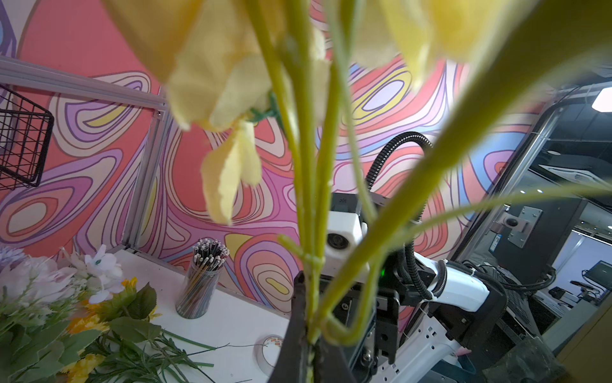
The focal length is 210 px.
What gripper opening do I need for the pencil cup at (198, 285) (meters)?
That'd be about 0.077 m.
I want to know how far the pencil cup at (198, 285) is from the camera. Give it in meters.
That's 0.554 m.
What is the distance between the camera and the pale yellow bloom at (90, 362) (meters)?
The camera is 0.374 m from the pale yellow bloom at (90, 362).
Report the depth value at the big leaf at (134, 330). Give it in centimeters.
Close to 43.3 cm.
